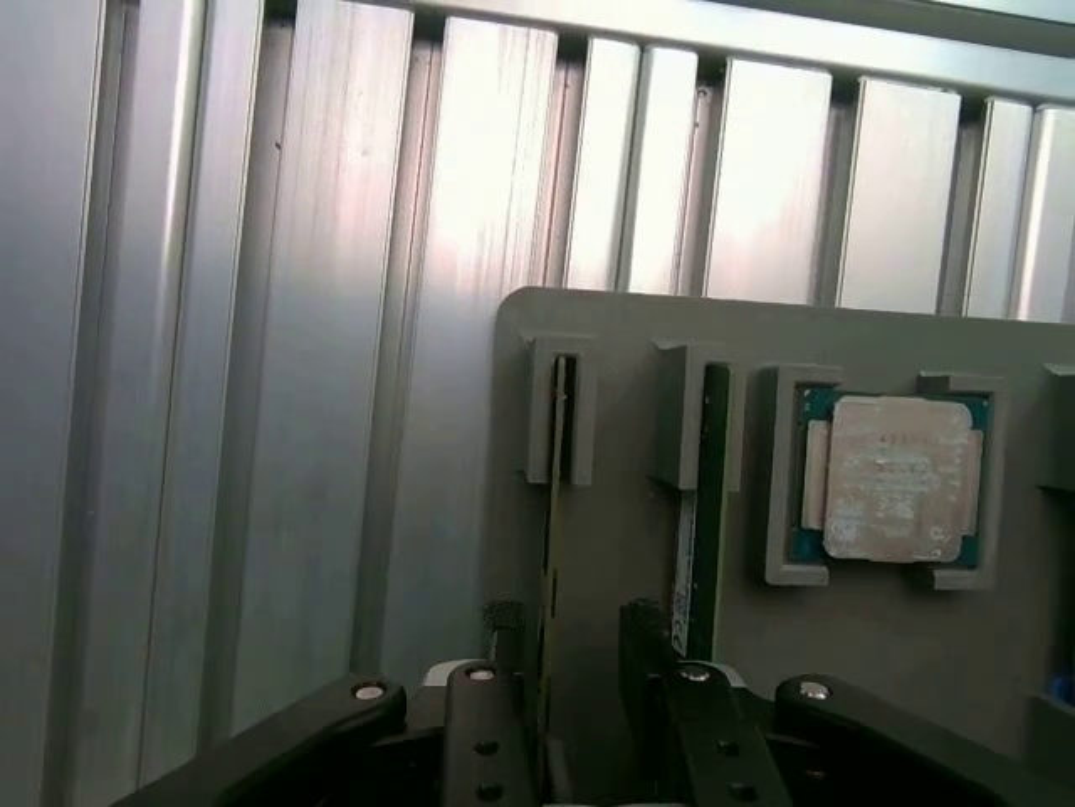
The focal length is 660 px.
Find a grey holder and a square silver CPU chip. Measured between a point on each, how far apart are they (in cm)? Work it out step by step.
Grey holder: pixel (622, 337), depth ≈ 18.1 cm
Square silver CPU chip: pixel (899, 479), depth ≈ 17.2 cm
Offset in the image plane ≈ 8.1 cm
Depth offset = 18.1 − 17.2 = 0.9 cm
Total distance = √(offset in the image plane² + depth offset²) = √(8.1² + 0.9²) = 8.1 cm
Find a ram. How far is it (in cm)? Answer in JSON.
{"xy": [550, 506], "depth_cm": 15.9}
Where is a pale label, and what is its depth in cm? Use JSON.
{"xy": [692, 538], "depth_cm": 16.9}
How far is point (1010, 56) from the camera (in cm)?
19.4
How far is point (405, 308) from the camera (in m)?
0.184
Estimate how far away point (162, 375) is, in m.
0.180
